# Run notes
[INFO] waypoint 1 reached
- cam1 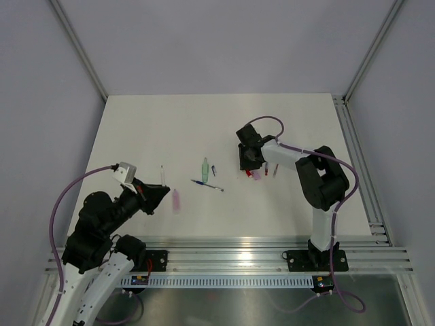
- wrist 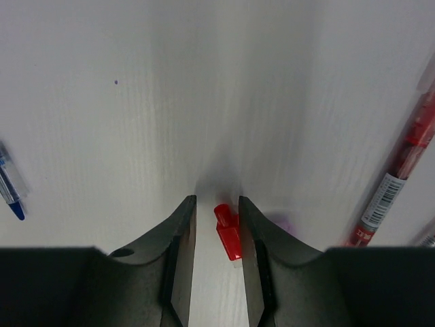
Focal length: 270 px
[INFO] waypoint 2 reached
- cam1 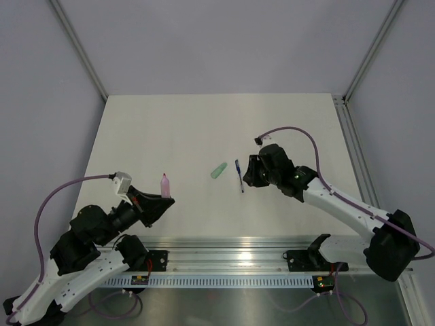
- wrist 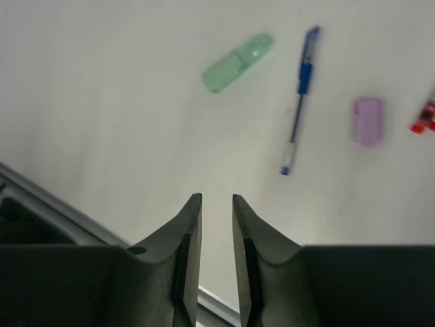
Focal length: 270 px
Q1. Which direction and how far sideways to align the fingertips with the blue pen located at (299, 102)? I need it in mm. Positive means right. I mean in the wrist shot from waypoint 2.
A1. 81

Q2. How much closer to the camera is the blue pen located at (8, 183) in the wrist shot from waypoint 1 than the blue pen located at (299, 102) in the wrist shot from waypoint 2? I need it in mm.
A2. 108

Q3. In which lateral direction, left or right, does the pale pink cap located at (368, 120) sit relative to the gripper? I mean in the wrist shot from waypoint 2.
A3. right

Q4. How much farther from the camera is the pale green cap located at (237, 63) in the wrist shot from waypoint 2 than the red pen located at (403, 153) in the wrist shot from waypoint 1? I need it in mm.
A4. 157

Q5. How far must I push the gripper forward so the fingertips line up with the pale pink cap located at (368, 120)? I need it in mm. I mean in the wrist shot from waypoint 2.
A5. 99

